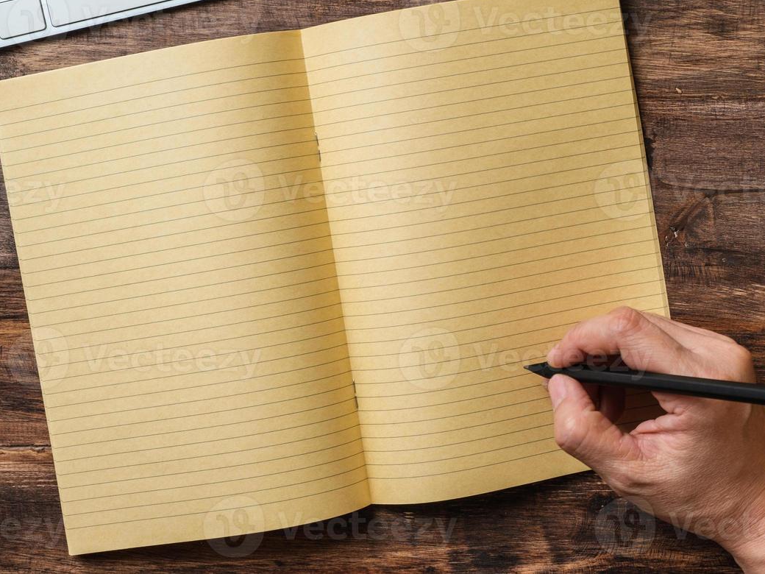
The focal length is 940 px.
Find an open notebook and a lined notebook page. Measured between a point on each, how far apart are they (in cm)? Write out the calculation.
Open notebook: pixel (325, 256), depth ≈ 43.2 cm
Lined notebook page: pixel (479, 223), depth ≈ 43.2 cm
Offset across the image ≈ 7.3 cm
Depth offset = 43.2 − 43.2 = 0.0 cm
Total distance = √(offset across the image² + depth offset²) = √(7.3² + 0.0²) = 7.3 cm
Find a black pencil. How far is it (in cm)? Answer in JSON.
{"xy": [714, 388], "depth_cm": 35.6}
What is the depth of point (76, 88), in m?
0.433
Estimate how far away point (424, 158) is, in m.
0.427
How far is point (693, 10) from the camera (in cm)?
44.3
